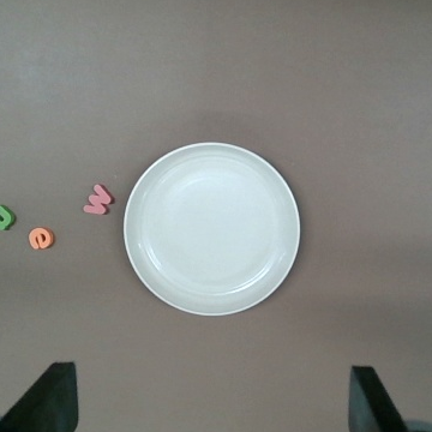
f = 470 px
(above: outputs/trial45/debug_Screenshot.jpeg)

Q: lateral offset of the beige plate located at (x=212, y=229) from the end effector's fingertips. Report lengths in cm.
That's 2.7 cm to the left.
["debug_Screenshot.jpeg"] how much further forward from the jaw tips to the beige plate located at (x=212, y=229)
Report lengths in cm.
38.2 cm forward.
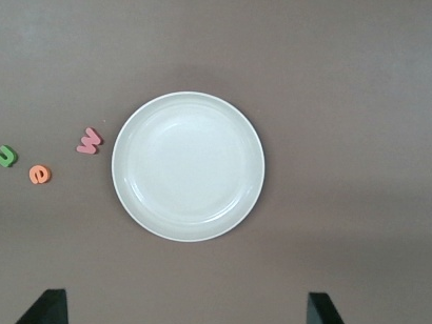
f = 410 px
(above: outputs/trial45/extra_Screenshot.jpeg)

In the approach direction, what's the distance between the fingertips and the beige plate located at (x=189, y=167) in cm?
Around 38.9 cm to go.
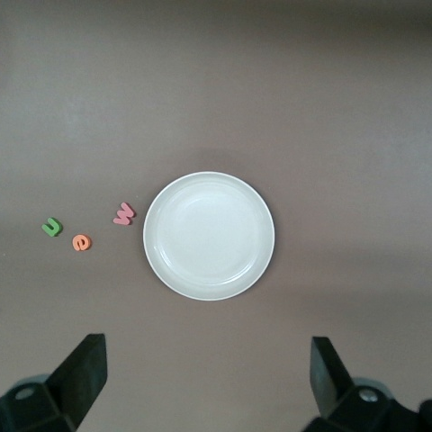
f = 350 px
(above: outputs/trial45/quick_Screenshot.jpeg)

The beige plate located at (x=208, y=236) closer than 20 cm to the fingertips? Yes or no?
No
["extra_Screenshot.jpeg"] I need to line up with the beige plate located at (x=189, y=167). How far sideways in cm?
2.4 cm to the left, approximately.
